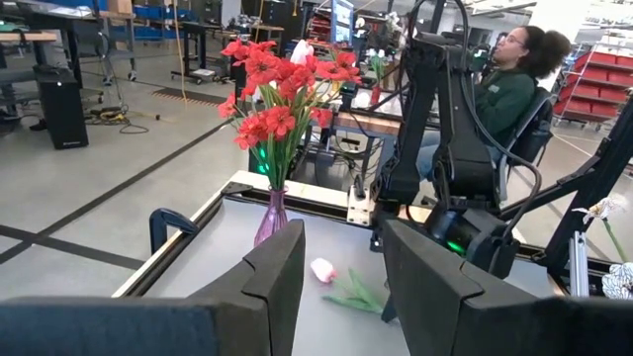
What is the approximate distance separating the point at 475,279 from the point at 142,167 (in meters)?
2.974

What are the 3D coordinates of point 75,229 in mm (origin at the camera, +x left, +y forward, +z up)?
(1417, 1846, -287)

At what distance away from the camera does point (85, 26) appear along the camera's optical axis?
3.515 m

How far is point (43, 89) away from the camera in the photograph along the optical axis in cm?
249.8

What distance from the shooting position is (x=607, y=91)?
5547mm

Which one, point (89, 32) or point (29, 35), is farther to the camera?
point (89, 32)

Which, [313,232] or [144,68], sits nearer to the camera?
[313,232]

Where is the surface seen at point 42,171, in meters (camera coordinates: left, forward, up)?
(2.069, 2.366, 0.068)

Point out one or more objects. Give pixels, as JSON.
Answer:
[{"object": "person", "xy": [514, 80]}]

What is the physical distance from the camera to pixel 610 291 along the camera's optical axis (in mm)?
226

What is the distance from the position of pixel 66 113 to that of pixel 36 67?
1.789 feet

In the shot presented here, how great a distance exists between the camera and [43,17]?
3115 mm

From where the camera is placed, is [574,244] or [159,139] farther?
[159,139]

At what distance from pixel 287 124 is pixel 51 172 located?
2780 millimetres

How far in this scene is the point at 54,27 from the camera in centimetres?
320.6

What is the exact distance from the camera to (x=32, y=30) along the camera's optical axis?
2873 millimetres

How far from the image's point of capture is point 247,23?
5.310 metres

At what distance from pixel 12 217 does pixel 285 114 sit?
2.308 metres
